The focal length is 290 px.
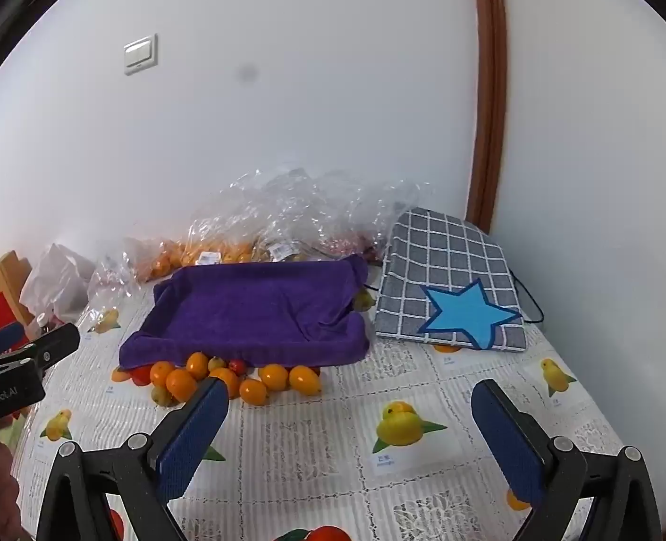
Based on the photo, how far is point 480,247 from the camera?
52.7 cm

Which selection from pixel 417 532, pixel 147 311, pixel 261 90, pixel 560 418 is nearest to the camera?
pixel 417 532

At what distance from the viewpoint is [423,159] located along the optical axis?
646 millimetres

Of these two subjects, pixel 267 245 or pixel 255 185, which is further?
pixel 255 185

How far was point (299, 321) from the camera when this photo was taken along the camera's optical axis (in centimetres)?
43.6

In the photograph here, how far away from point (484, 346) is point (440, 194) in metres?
0.454

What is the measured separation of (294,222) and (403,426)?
0.439m

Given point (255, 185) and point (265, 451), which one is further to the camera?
point (255, 185)

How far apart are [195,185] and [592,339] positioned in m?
0.889

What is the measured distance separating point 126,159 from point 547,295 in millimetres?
1009

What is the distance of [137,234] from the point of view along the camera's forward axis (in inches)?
25.01

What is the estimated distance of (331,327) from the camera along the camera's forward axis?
412mm

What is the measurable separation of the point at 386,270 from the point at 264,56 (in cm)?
52.7

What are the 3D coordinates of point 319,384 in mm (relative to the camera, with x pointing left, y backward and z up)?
(17, -323, -134)

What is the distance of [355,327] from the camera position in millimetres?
379

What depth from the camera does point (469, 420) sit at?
0.275 m

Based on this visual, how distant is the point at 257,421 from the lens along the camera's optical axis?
0.293m

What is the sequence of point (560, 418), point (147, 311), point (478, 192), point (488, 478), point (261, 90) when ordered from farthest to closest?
point (478, 192), point (261, 90), point (147, 311), point (560, 418), point (488, 478)

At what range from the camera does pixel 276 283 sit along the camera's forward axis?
520mm

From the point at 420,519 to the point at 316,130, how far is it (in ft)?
2.247

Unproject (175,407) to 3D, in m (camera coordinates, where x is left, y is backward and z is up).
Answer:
(0.203, -0.301, -0.168)

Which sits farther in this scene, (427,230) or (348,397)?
(427,230)

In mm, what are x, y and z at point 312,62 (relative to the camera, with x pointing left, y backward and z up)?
(52, -512, 454)
